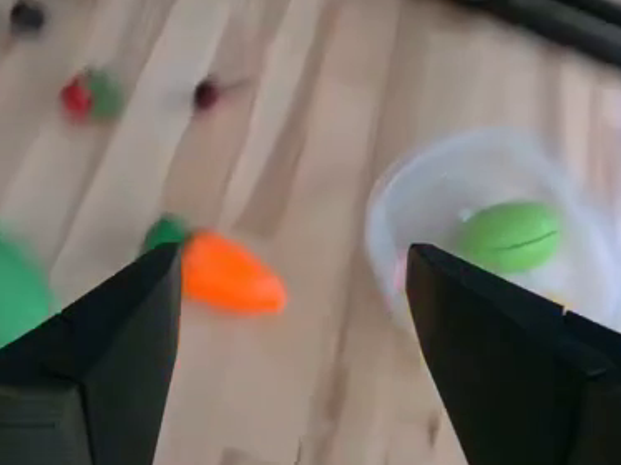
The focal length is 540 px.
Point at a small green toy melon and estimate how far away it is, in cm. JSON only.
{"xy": [510, 236], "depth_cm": 35.4}
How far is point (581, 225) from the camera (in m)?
0.43
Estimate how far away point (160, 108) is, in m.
0.39
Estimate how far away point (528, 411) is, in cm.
7.0
